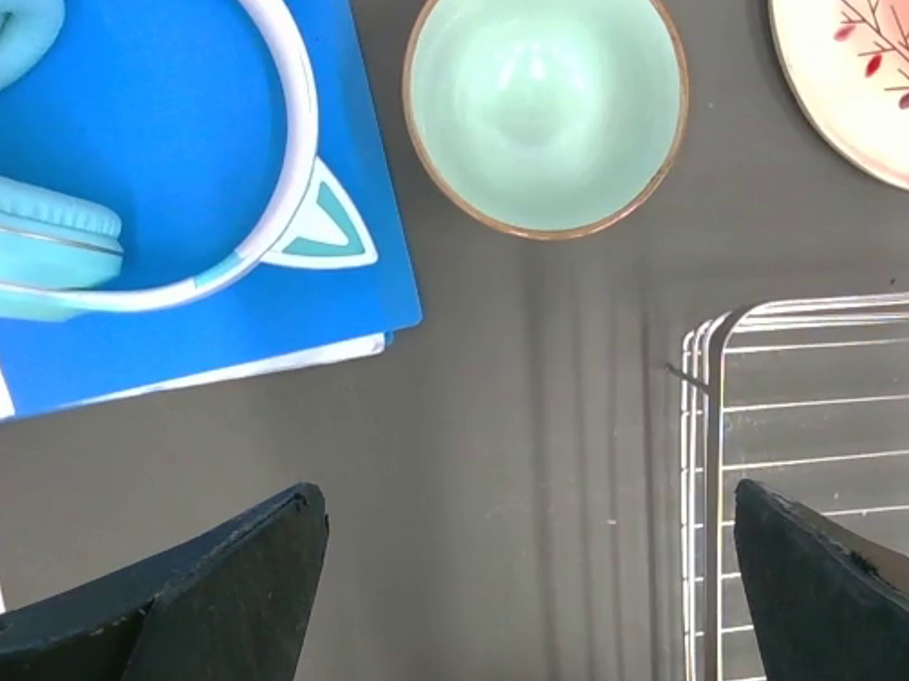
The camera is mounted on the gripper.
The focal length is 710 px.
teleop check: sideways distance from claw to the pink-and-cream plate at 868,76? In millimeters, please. Right by 175 mm.
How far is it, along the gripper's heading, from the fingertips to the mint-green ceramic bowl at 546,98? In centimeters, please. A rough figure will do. 25 cm.
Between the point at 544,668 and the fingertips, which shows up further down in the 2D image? The point at 544,668.
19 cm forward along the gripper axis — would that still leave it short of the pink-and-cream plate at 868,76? Yes.
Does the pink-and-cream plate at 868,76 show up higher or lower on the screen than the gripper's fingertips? Higher.
